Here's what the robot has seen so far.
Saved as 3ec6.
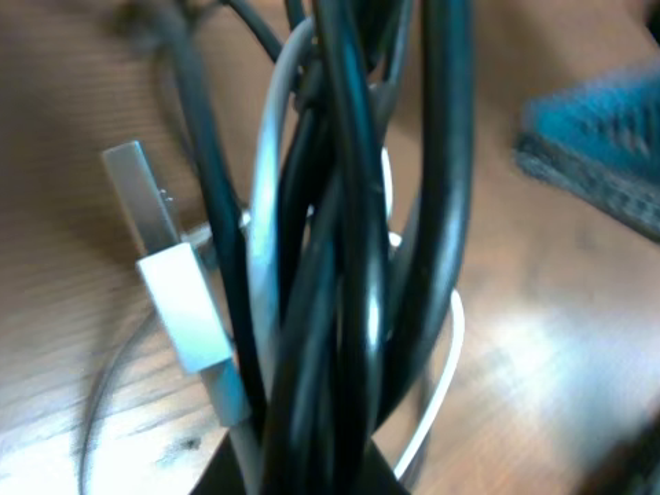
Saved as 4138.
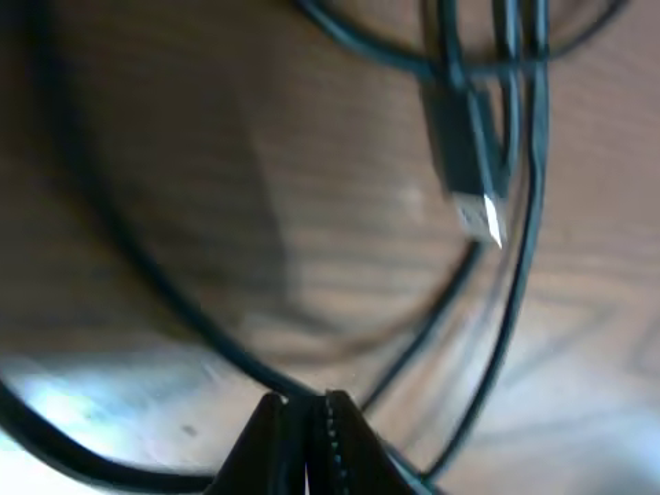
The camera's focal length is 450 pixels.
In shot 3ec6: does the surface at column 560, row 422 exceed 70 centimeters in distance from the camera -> Nope
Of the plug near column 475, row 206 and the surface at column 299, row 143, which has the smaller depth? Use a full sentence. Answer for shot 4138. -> Between the plug near column 475, row 206 and the surface at column 299, row 143, the lens is nearest to the surface at column 299, row 143.
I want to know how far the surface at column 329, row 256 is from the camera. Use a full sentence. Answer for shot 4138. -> The camera's distance to the surface at column 329, row 256 comes out to 12.2 centimeters.
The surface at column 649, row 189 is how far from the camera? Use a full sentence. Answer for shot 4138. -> The photo places the surface at column 649, row 189 at a depth of 21.2 centimeters.
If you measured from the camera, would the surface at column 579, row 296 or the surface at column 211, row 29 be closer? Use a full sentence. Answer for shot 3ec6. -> Comparing the surface at column 579, row 296 with the surface at column 211, row 29, the nearer to the camera is the surface at column 211, row 29.
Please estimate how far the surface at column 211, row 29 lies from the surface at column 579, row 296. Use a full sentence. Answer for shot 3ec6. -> The vector from the surface at column 211, row 29 to the surface at column 579, row 296 has a length of 35.1 centimeters.
